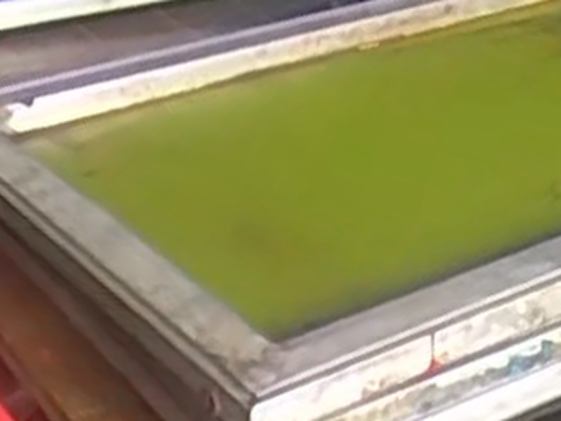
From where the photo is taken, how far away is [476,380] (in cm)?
67.4

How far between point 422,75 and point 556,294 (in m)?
0.391

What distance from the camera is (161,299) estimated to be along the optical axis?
701mm

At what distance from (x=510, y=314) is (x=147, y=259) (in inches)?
8.19

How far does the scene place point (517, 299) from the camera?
67.7cm

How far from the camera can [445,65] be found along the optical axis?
3.467ft

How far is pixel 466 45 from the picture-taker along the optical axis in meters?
1.088

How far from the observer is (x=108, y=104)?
1.021 metres

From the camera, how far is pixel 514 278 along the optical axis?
2.254ft

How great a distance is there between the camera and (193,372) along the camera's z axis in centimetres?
65.3

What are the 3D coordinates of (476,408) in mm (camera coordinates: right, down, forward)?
(104, 105, 680)

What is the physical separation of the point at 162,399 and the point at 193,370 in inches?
2.43

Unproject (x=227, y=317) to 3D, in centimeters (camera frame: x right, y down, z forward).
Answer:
(-2.7, 5.6, 67.7)

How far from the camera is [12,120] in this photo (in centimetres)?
96.2

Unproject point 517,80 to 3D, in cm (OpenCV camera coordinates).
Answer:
(19.4, -10.6, 105.9)
